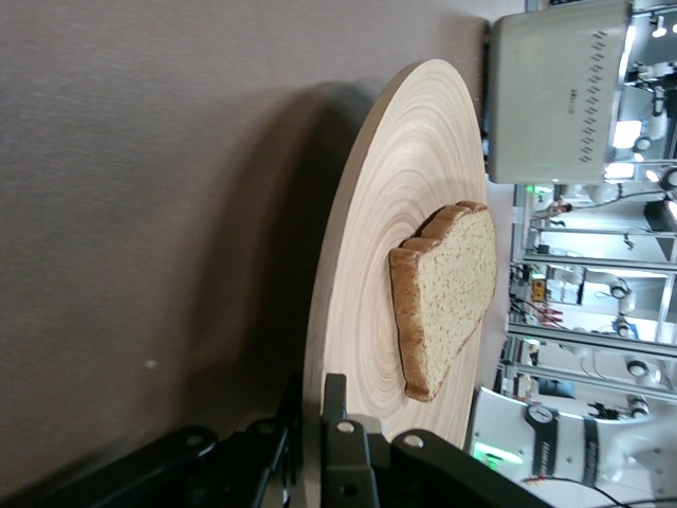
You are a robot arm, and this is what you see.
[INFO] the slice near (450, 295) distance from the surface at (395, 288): 62 millimetres.
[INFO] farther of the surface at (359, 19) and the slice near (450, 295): The slice near (450, 295).
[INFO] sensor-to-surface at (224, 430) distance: 153 millimetres.
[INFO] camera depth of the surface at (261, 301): 167 millimetres.
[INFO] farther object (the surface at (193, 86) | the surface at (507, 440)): The surface at (507, 440).
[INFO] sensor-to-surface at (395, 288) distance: 245 millimetres.
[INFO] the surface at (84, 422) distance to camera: 104 millimetres.
